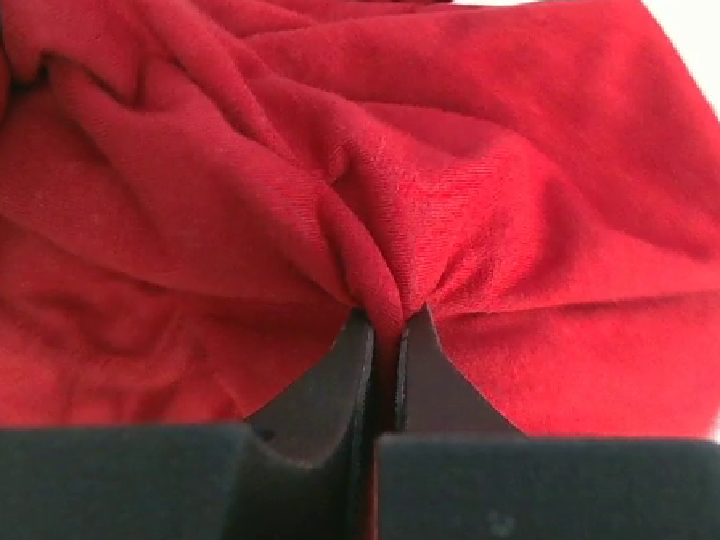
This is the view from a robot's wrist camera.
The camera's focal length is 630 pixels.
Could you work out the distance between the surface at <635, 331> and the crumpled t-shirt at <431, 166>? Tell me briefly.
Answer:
7.2 cm or so.
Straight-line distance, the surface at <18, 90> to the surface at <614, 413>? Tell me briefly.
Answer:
It comes to 17.6 cm.
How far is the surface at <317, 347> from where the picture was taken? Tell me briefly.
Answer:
About 14.8 cm.
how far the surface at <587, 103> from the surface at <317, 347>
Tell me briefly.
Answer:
Approximately 9.6 cm.
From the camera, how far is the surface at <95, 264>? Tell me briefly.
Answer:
Estimated at 17.0 cm.
